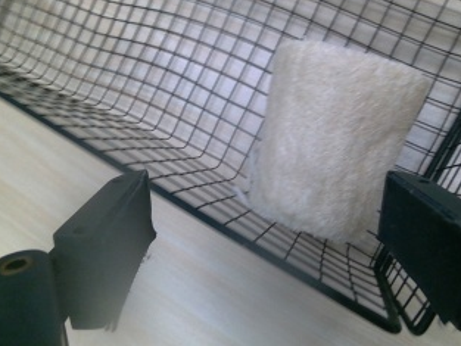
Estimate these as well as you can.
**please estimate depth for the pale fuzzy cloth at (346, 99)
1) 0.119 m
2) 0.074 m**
1)

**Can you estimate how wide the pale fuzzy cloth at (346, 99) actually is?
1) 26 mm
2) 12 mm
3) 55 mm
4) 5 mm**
3)

